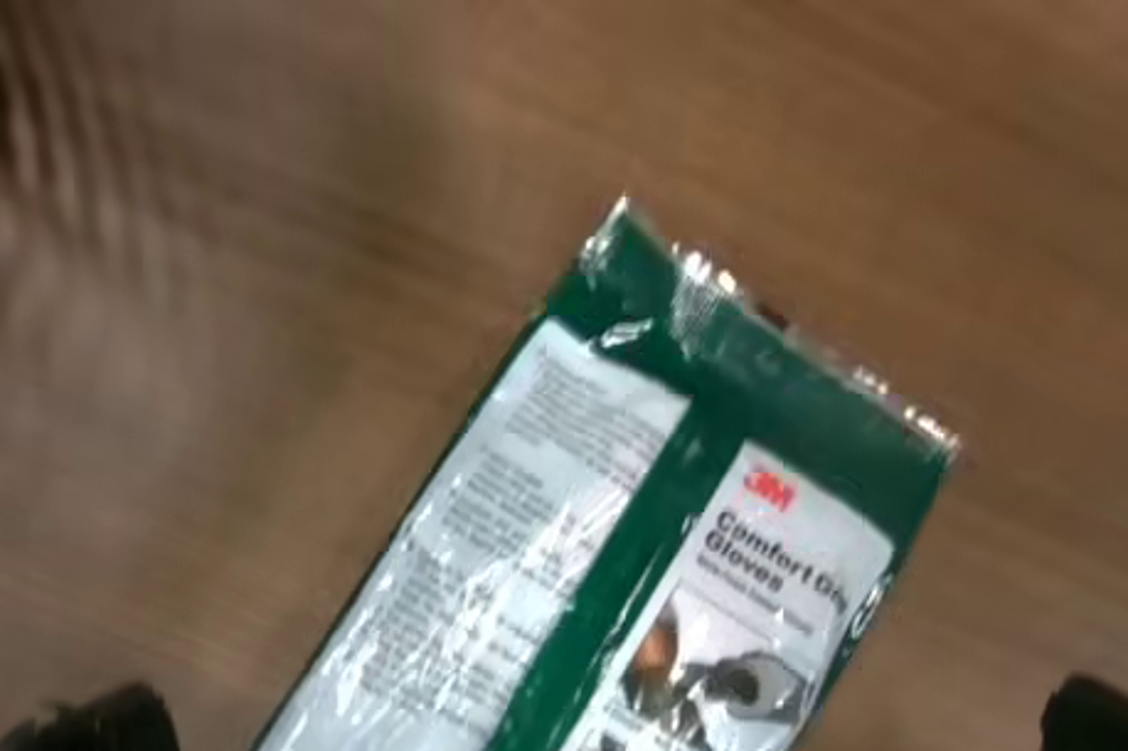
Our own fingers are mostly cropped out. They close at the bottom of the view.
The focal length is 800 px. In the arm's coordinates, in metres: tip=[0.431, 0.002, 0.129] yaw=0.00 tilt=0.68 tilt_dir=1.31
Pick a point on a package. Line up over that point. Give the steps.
Package: at (557, 698)
Spot straight below the gripper: (527, 655)
Offset right in the image ~ 0.009 m
Offset up in the image ~ -0.012 m
Image right, in the arm's axes = (cos(yaw), sin(yaw)) = (cos(0.00), sin(0.00)) = (1.000, 0.000)
Image up, in the arm's axes = (-sin(yaw), cos(yaw)) = (0.000, 1.000)
Move = offset right * image right + offset up * image up = 0.009 * (1.000, 0.000) + (-0.012) * (0.000, 1.000) = (0.009, -0.012) m
Target = tip + move = (0.431, 0.002) + (0.009, -0.012) = (0.440, -0.010) m
Length of the move = sqrt(0.009**2 + (-0.012)**2) = 0.015 m
Lined up to begin with (within 0.02 m)? 0.015 < 0.02, so yes
